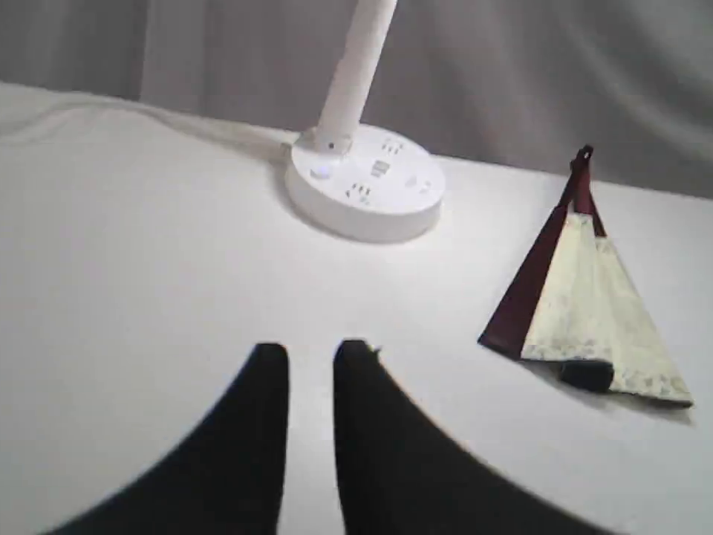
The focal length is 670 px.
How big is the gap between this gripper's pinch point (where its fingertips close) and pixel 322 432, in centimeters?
30.7

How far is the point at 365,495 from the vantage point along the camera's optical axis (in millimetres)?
82

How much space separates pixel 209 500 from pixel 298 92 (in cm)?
105.6

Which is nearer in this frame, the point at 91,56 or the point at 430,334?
the point at 430,334

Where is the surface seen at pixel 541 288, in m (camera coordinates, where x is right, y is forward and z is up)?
(0.151, 0.569, -0.017)

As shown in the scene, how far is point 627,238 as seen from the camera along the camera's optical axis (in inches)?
25.85

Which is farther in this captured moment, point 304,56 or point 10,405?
point 304,56

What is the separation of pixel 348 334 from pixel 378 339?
0.022 m

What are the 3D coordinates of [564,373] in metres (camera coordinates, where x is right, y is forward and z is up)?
(0.146, 0.495, -0.074)

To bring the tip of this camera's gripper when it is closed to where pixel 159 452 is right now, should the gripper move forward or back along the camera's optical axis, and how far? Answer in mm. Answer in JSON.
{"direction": "forward", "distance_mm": 259}

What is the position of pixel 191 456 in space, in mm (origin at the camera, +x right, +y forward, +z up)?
(-19, 78, -22)

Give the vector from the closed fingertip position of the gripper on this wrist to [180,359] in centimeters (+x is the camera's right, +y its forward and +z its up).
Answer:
(-10.6, 30.9, -3.7)

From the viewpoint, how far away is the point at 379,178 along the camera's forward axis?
58.9cm

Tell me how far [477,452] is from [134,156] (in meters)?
0.378

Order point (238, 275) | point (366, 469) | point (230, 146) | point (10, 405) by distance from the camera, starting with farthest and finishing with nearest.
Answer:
point (230, 146), point (238, 275), point (10, 405), point (366, 469)

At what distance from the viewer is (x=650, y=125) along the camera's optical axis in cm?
111.3

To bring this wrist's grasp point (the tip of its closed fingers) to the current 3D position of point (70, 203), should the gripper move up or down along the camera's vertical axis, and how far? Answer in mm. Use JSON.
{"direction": "up", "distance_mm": 73}

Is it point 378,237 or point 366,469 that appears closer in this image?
point 366,469

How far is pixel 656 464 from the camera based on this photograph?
0.464 meters

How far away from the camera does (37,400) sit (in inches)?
15.19

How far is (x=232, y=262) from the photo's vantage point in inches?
20.08

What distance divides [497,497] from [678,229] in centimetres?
69.2

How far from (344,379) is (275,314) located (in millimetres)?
382

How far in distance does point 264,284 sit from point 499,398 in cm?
18.4

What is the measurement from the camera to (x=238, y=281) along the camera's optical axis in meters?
0.497

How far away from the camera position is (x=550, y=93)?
107.5cm

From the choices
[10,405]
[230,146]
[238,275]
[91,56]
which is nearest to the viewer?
[10,405]
